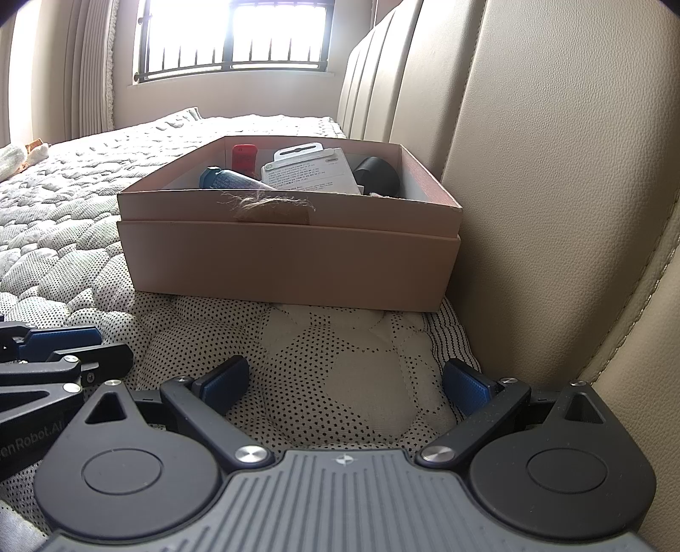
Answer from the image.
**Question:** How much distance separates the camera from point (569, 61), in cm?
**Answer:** Close to 8.8cm.

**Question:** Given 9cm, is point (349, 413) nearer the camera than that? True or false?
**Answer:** false

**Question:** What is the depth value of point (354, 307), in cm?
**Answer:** Its depth is about 18.8cm.

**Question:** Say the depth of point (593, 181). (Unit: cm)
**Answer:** 8.9cm, roughly.

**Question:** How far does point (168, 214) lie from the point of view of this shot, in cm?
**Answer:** 15.2cm, roughly.

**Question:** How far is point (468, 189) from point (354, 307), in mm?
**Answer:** About 108mm.

